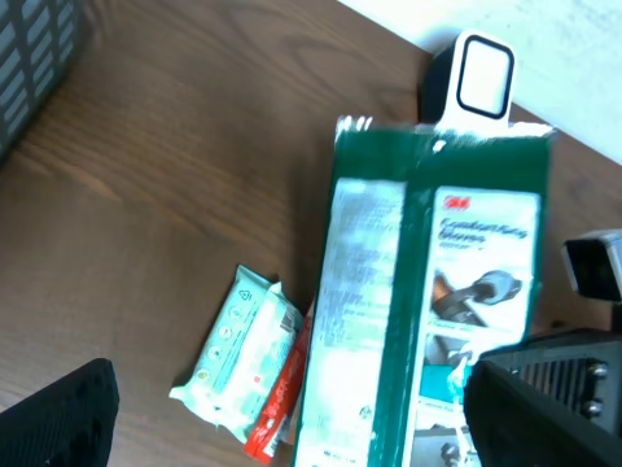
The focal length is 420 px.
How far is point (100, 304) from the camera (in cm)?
34.2
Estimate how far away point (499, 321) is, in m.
0.25
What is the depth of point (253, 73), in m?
0.45
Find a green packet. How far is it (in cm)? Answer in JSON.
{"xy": [430, 280], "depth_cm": 26.3}
